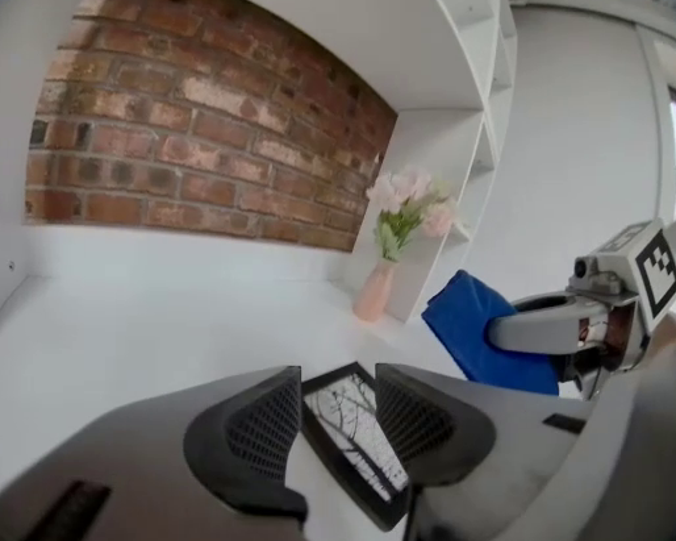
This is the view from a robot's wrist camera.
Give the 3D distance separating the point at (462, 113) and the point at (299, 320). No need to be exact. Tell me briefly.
Straight line: 55 centimeters.
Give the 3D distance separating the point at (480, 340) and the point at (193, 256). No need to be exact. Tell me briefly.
Straight line: 41 centimeters.
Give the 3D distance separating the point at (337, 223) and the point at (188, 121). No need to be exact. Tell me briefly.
Straight line: 45 centimeters.
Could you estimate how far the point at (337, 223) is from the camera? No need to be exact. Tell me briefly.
Somewhere near 59 centimeters.
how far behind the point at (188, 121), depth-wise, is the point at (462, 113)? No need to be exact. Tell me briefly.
7 centimeters, approximately.
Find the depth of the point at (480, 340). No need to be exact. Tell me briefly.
It's 13 centimeters away.
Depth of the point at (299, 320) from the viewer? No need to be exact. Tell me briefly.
Maybe 32 centimeters.
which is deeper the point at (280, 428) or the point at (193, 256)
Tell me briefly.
Looks like the point at (193, 256).
